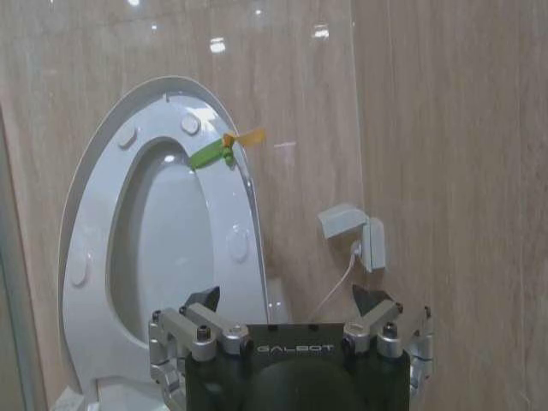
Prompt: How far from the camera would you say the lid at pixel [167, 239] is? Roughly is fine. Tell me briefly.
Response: 57 cm, roughly.

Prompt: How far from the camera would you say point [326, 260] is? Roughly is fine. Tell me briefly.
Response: 87 cm, roughly.

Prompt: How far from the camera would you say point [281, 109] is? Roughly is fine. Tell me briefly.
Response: 84 cm, roughly.

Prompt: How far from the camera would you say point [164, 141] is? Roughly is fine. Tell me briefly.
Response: 57 cm, roughly.

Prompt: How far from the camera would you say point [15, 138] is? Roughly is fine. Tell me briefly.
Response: 85 cm, roughly.

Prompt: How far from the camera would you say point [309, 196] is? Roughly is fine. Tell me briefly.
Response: 86 cm, roughly.

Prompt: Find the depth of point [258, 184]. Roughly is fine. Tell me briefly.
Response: Roughly 86 cm from the viewpoint.

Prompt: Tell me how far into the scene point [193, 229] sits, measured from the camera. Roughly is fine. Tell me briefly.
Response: Looks like 57 cm.

